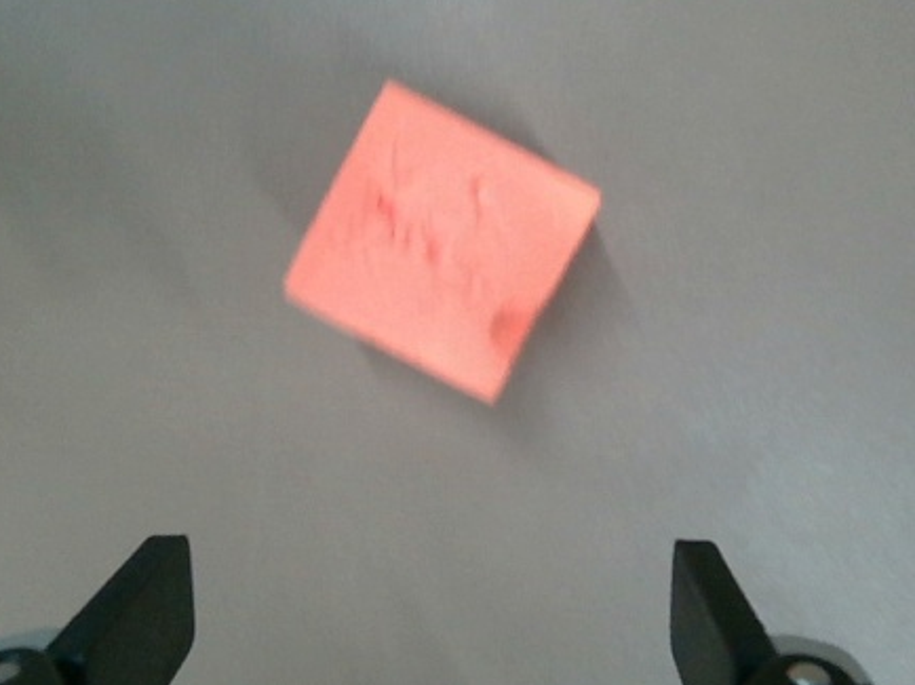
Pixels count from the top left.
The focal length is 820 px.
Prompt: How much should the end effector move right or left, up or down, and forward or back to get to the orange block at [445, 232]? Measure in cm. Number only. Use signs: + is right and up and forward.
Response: (+0.1, +7.1, +4.9)

